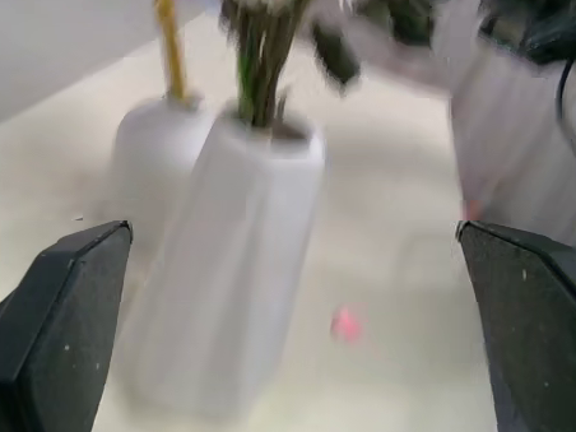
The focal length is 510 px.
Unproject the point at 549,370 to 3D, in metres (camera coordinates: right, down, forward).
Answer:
(0.038, 0.023, 0.077)

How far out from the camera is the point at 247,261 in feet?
0.609

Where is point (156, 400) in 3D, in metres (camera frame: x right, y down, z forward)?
(-0.063, 0.088, 0.236)

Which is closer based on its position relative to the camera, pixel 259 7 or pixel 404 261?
pixel 259 7

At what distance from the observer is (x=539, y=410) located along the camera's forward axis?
0.262ft

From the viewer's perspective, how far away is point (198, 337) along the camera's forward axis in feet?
0.657

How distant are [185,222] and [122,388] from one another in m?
0.099

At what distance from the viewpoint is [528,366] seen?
0.083m

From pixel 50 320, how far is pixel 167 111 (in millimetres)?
226

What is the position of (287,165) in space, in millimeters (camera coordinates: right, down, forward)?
(0, -18, 174)

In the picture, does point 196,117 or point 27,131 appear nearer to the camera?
point 196,117

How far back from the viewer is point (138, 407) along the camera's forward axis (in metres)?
0.233

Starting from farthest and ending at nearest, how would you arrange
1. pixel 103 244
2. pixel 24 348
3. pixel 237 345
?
pixel 237 345 > pixel 103 244 > pixel 24 348

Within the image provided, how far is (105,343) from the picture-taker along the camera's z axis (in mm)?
84

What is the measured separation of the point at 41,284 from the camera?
0.069 metres

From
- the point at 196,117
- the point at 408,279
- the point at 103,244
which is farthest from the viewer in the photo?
the point at 408,279

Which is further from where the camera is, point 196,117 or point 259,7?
point 196,117

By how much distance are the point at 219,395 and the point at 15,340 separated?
0.168 meters

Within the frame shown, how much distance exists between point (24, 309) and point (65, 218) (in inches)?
10.90

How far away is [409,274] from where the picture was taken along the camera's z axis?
386mm

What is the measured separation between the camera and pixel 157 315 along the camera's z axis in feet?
0.681

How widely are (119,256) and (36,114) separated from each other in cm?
37.7

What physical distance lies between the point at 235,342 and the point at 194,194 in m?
0.062
